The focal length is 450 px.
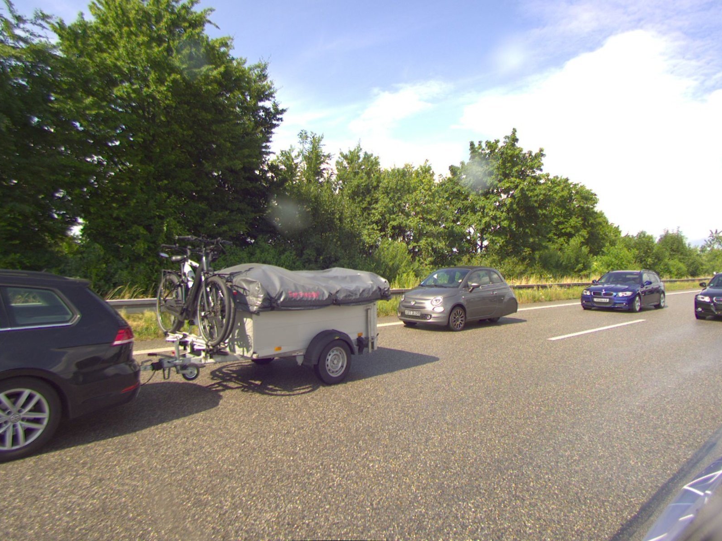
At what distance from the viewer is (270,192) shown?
1780 cm

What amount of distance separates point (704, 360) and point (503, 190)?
2493cm

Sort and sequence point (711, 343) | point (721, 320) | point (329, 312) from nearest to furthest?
point (329, 312)
point (711, 343)
point (721, 320)

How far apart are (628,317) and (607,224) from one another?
3717 cm

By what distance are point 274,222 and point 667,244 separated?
48221 mm

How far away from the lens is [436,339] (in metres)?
9.09

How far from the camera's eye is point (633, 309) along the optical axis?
15.9 m

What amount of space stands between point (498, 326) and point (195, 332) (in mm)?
7746

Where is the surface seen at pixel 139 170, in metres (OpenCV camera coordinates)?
(-6.13, -2.67, 12.07)

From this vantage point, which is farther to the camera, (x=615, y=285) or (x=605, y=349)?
(x=615, y=285)

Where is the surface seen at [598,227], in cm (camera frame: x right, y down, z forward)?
(2579, -447, 5011)

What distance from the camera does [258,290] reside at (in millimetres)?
5106

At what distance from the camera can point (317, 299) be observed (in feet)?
17.4

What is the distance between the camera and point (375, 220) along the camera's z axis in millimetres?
25522

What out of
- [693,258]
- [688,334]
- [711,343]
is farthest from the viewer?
[693,258]

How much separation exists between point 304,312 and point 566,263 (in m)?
30.7

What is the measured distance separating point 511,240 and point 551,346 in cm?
1864

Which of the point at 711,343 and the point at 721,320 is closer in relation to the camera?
the point at 711,343

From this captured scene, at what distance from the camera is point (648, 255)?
4202 centimetres

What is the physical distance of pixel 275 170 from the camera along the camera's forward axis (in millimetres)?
18384

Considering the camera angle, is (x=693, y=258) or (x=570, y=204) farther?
(x=693, y=258)

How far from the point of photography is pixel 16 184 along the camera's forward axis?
35.9 feet

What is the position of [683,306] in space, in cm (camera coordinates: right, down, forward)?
(1189, 129, 1720)
